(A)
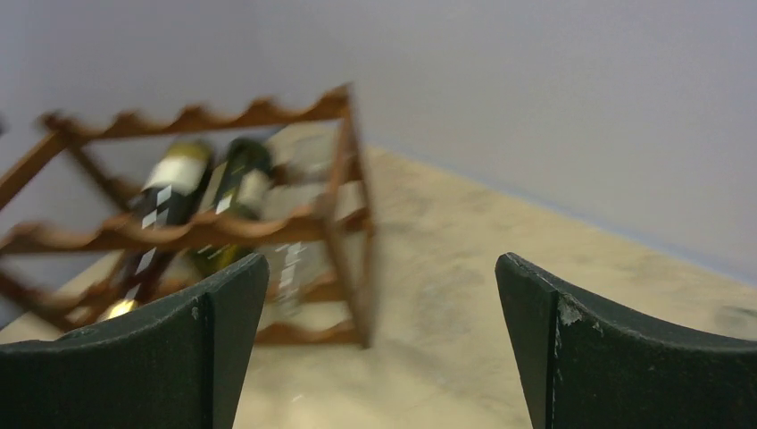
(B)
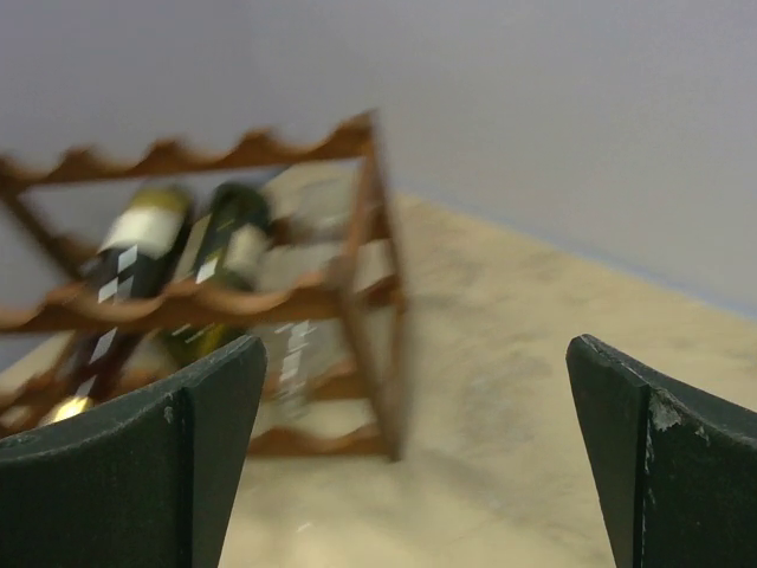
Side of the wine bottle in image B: left.
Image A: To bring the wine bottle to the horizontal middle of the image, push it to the right.
